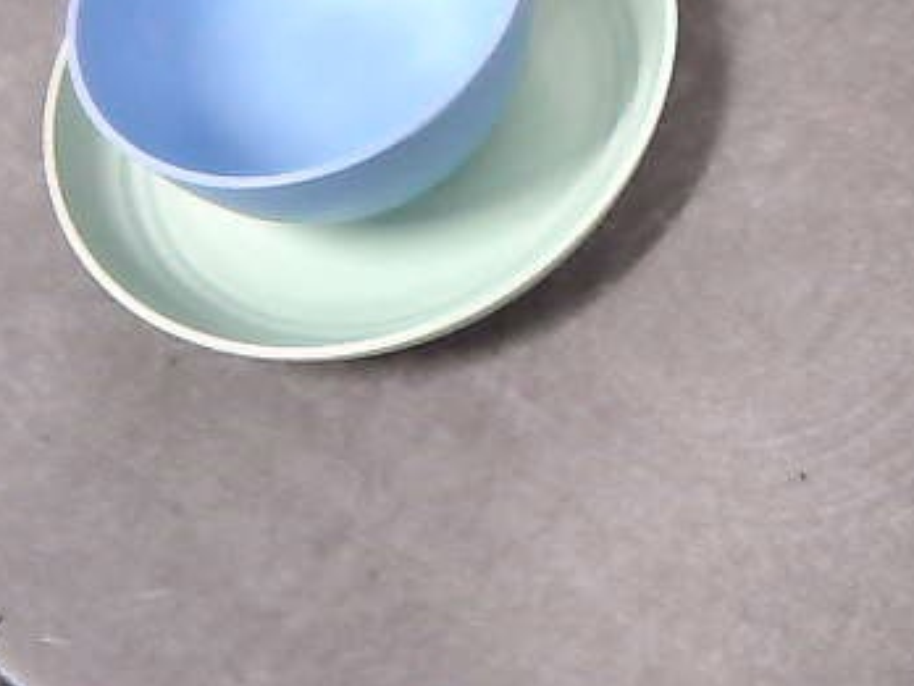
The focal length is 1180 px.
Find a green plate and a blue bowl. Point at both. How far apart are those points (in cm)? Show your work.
Green plate: at (227, 282), depth ≈ 36.3 cm
Blue bowl: at (298, 22), depth ≈ 38.1 cm
Difference in the image plane ≈ 8.8 cm
Depth difference = 38.1 - 36.3 = 1.8 cm
Straight-line distance = sqrt(difference in the image plane^2 + depth difference^2) = sqrt(8.8^2 + 1.8^2) = 9.0 cm
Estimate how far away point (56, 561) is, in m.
0.348
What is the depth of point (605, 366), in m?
0.337
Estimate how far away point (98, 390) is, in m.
0.367
